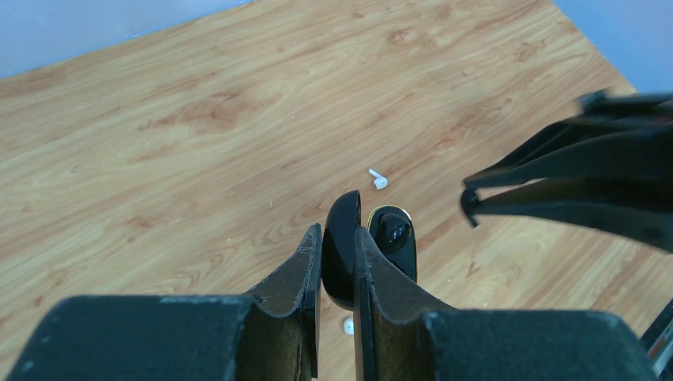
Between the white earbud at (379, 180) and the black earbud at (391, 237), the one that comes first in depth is the black earbud.
